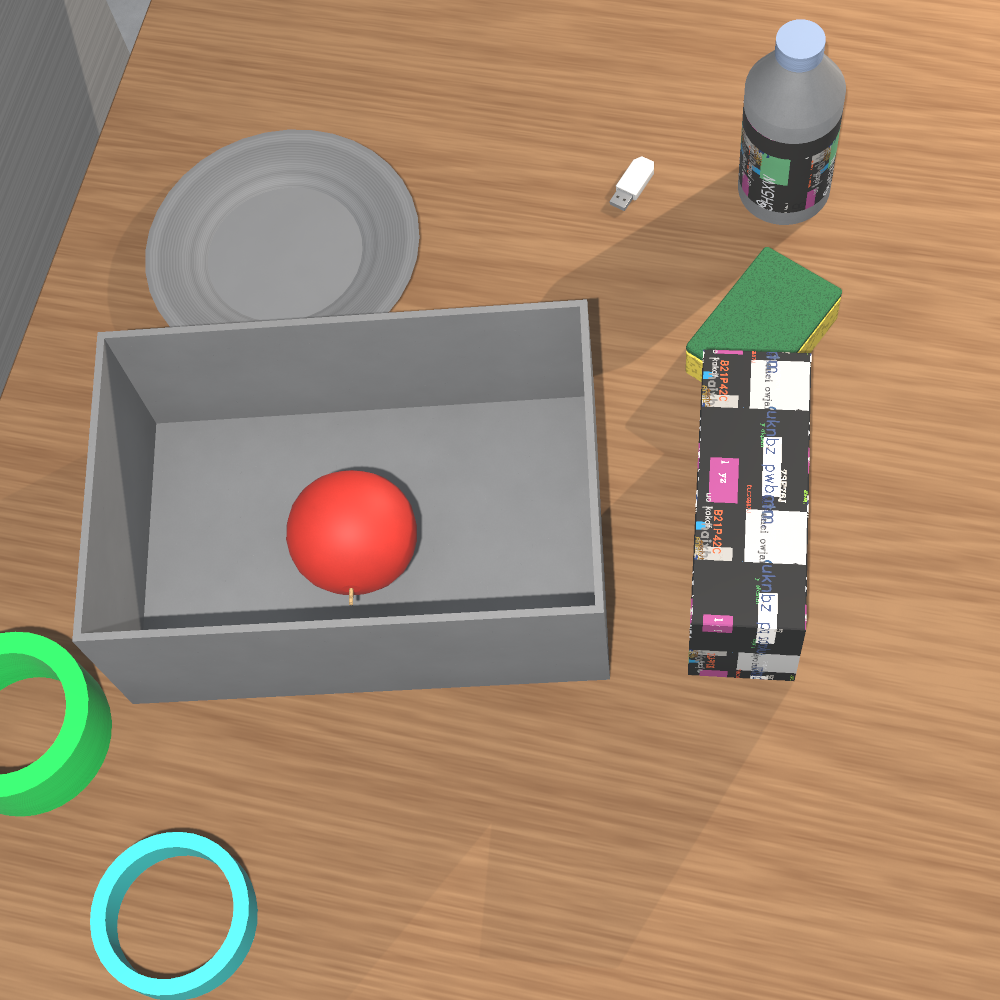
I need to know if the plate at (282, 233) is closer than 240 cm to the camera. yes
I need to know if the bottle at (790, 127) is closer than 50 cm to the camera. no
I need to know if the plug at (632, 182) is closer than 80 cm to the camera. no
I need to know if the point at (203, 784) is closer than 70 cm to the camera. no
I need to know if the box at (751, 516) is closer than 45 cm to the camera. no
